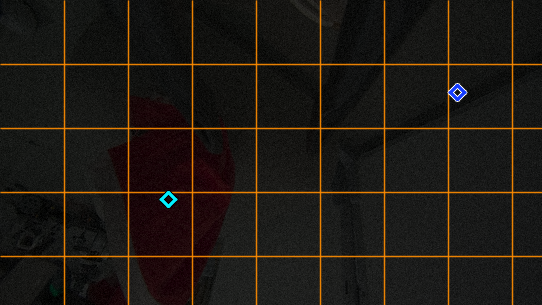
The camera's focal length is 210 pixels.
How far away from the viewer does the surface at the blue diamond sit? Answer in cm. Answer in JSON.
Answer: {"answer_cm": 58.1}
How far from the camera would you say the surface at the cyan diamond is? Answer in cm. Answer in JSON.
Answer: {"answer_cm": 23.3}
